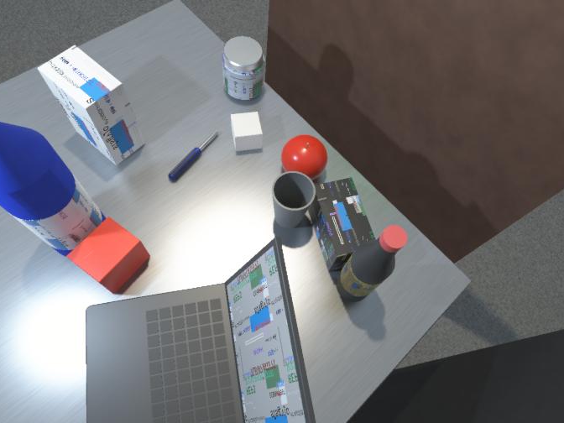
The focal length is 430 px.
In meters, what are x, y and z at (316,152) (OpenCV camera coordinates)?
(0.061, -0.102, 0.739)

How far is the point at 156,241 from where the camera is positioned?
732 mm

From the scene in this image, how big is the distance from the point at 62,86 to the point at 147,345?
0.395m

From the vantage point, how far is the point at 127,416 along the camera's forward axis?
0.615 meters

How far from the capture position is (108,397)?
0.623 metres

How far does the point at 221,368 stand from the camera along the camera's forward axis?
64.7 cm

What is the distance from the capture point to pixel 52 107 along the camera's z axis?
2.698ft

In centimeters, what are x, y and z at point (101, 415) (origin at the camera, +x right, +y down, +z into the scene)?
(-24.5, 27.9, 61.4)

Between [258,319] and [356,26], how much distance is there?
0.730 meters

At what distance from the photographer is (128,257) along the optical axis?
2.154 ft

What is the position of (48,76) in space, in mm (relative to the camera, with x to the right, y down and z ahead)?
(-336, -195, 652)

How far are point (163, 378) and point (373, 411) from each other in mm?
786

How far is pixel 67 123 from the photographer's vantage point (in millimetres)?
810

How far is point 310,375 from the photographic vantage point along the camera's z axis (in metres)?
0.662

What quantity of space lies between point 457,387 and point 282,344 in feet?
1.604

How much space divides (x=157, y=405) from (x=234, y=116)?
1.581ft

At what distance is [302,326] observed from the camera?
2.266 feet
